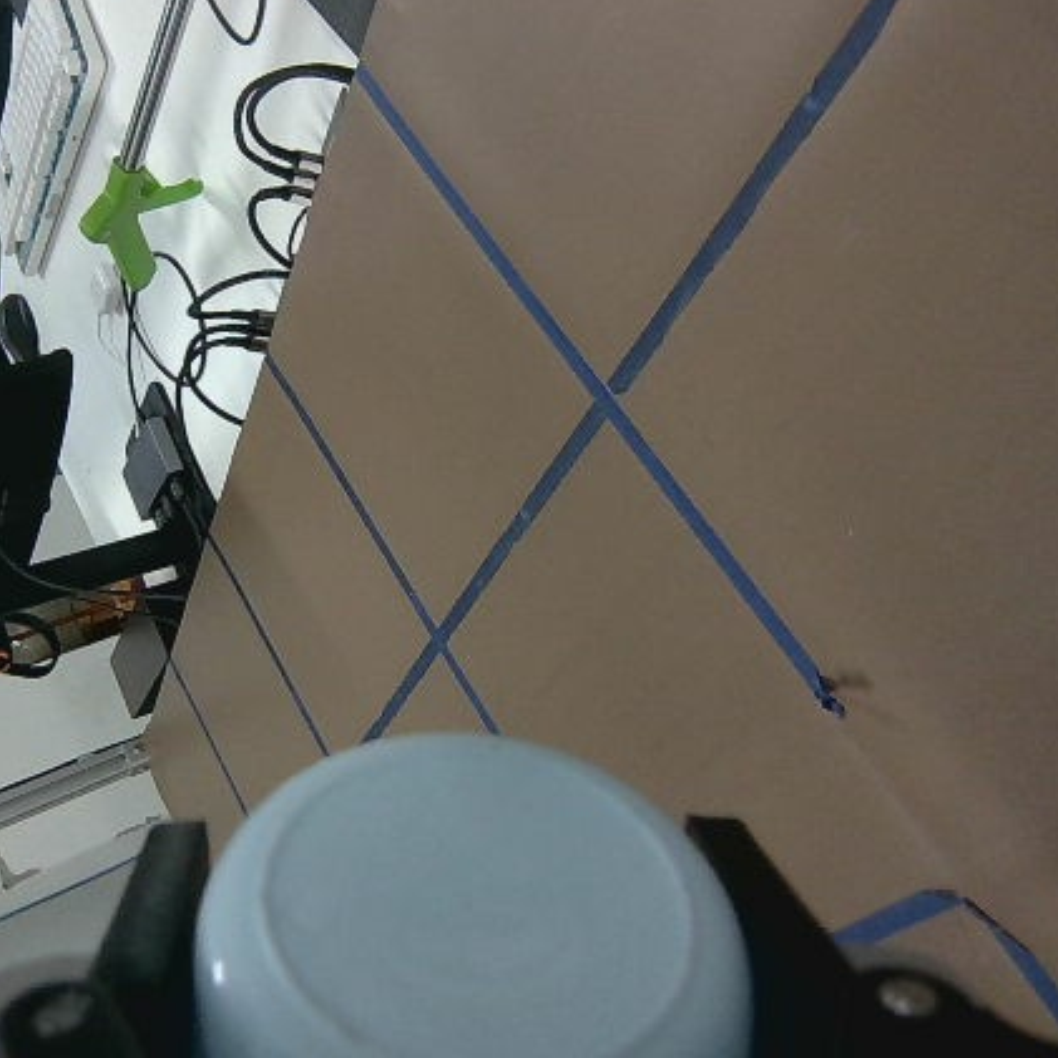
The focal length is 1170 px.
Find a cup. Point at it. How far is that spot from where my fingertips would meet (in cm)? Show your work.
Where the fingertips would meet: at (442, 875), depth ≈ 16.0 cm
Cup: at (466, 910), depth ≈ 12.3 cm
Forward = object depth - fingertip depth = 12.3 - 16.0 = -3.7 cm
Right of the fingertips ≈ 0.0 cm
Down from the fingertips ≈ -1.0 cm
Straight-line distance = √(forward² + right² + down²) = √((-3.7)² + 0.0² + (-1.0)²) = 3.8 cm
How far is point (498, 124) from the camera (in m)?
0.549
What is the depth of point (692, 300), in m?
0.477
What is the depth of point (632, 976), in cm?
11.6
